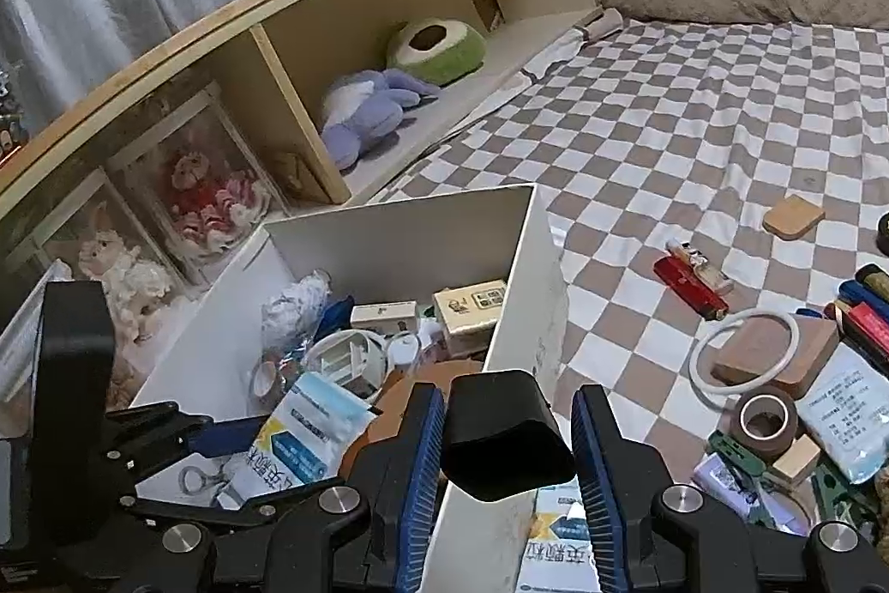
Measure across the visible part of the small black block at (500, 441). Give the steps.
True span ≈ 3.1 cm
Endpoints: (482, 372), (515, 494)
Span in pixels = √((515 - 482)² + (494 - 372)²) = 126 px
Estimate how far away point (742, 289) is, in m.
0.402
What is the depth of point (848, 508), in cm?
22.9
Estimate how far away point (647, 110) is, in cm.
65.0
